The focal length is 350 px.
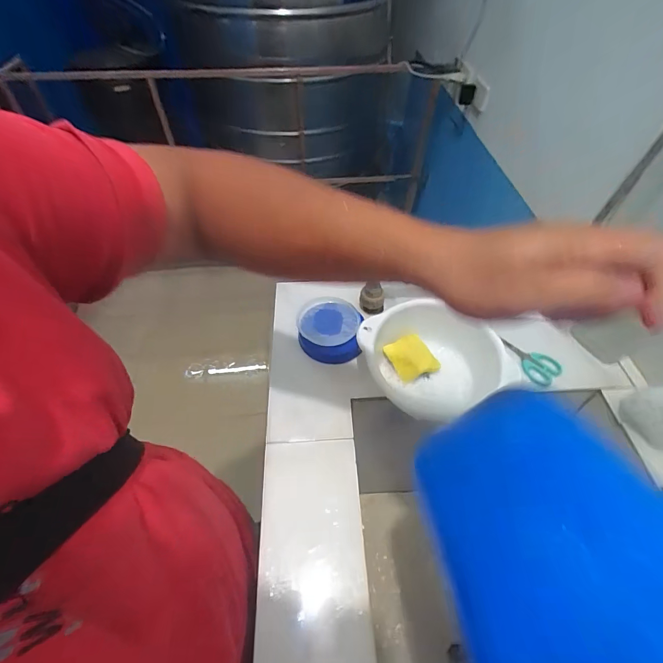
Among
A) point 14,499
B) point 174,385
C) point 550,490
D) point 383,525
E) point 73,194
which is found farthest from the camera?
point 174,385

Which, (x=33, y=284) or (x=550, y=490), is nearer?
(x=33, y=284)

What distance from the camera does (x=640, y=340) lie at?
0.58m

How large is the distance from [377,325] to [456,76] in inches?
47.52

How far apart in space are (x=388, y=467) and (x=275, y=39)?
5.229 ft

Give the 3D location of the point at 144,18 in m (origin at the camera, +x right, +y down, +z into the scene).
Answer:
(-1.028, -1.722, 1.934)

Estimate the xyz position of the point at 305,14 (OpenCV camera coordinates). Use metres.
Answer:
(-0.097, -1.186, 1.315)

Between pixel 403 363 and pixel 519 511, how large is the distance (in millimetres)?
267

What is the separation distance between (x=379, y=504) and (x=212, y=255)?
73.6 cm

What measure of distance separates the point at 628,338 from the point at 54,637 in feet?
2.53

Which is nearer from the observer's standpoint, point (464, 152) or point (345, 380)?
point (345, 380)

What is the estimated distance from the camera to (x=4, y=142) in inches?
7.55

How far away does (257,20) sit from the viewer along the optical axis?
1.28m

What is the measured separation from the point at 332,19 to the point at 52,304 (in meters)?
1.68

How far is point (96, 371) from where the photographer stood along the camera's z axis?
0.798 feet

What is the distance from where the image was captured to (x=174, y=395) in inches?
60.63

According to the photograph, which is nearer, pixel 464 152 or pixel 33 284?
pixel 33 284

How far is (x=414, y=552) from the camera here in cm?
76.4

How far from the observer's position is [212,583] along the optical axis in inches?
12.40

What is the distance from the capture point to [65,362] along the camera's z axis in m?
0.22

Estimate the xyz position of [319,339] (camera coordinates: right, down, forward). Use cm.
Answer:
(-2.0, 1.3, 59.0)

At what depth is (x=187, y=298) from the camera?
1767mm

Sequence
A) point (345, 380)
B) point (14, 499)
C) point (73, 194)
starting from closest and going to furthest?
point (14, 499) < point (73, 194) < point (345, 380)
